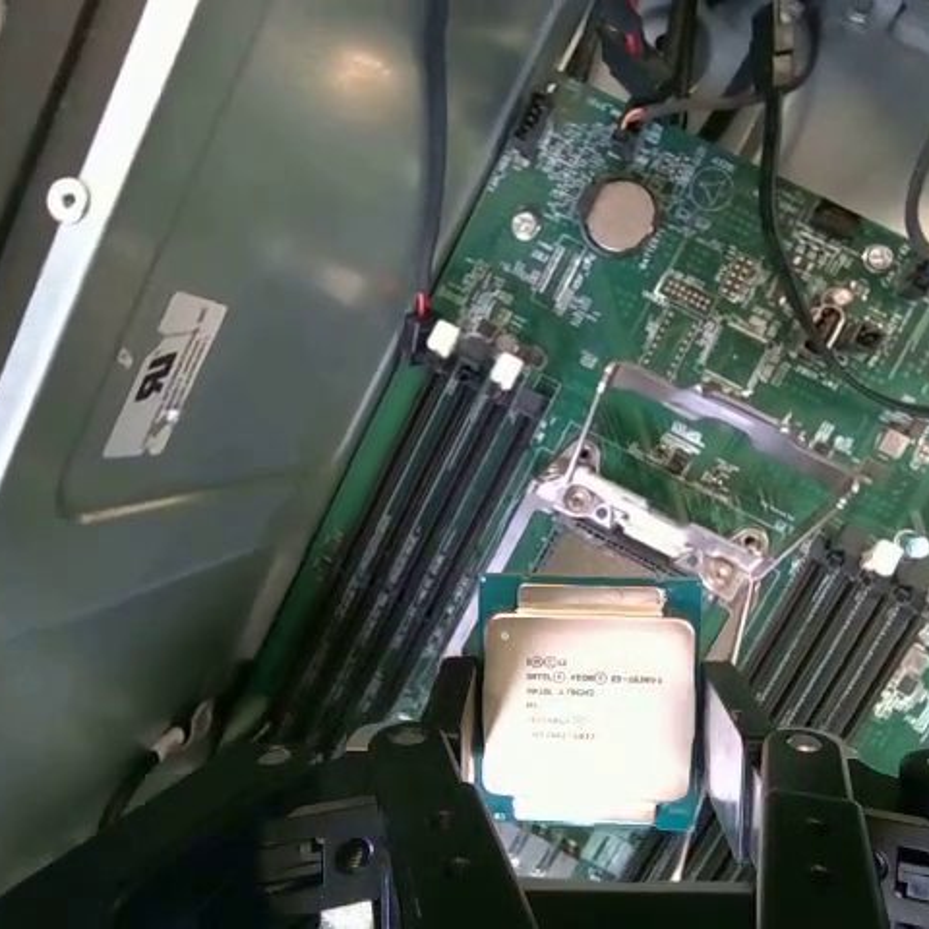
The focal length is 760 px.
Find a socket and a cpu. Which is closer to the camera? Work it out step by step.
Socket: at (659, 521), depth ≈ 22.0 cm
Cpu: at (593, 691), depth ≈ 14.0 cm
Compare the depths: 14.0 < 22.0
Closer to the camera: cpu
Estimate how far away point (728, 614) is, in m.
0.23
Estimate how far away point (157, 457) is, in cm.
14.2
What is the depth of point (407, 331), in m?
0.23
